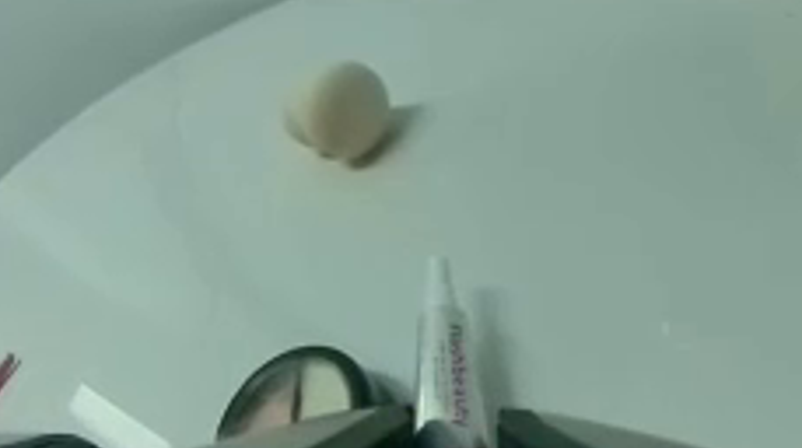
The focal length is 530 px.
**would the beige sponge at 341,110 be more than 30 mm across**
Yes

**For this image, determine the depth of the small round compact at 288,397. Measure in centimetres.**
I'd estimate 13.0 cm.

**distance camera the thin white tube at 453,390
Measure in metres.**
Roughly 0.115 m.

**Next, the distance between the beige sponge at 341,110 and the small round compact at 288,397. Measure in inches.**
It comes to 4.6 in.

